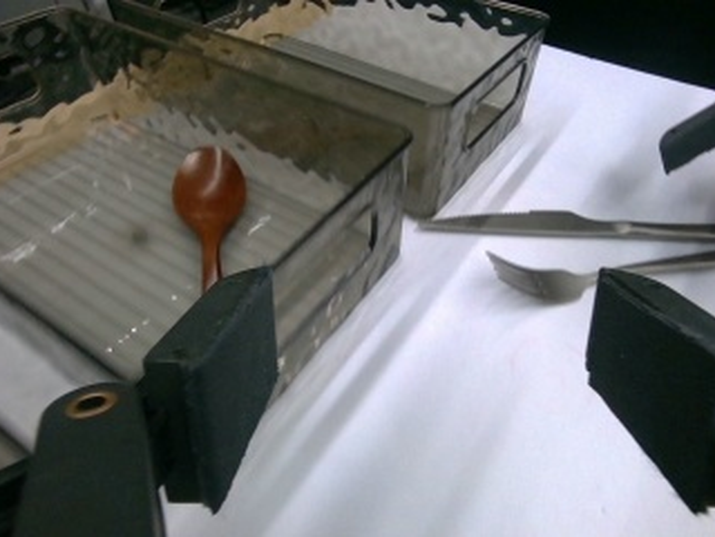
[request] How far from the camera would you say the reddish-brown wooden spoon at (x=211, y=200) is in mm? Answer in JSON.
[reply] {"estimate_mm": 276}
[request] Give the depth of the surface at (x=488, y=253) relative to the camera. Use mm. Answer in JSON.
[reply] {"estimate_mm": 267}
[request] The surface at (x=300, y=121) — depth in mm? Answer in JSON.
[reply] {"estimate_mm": 254}
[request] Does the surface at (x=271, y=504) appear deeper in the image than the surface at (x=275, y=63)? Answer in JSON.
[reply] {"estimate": false}
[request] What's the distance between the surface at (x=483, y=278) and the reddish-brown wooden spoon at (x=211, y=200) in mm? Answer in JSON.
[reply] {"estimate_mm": 157}
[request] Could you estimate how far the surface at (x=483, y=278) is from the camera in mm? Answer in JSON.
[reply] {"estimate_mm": 258}
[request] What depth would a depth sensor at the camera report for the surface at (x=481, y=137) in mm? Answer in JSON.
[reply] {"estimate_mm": 295}
